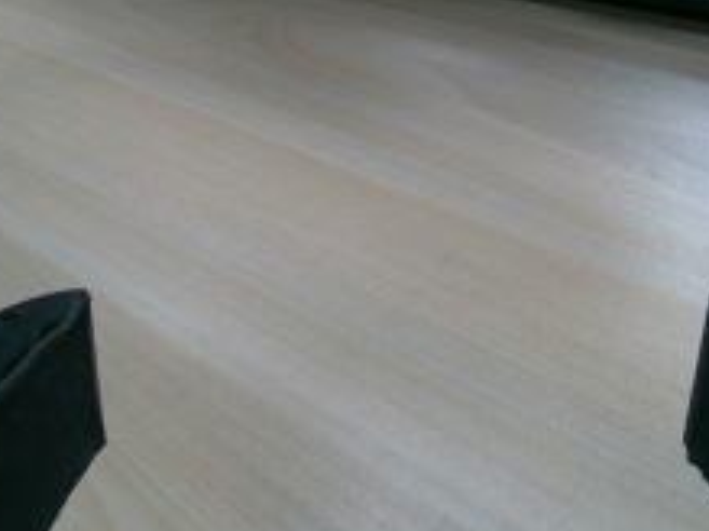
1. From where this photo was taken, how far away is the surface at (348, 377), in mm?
about 173 mm
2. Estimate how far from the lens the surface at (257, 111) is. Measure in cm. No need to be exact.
about 26 cm
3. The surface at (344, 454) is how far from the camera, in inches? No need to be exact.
about 6 in
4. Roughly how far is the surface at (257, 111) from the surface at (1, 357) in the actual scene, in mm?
about 197 mm
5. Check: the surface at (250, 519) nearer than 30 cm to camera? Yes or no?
yes
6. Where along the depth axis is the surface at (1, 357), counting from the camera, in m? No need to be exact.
about 0.07 m
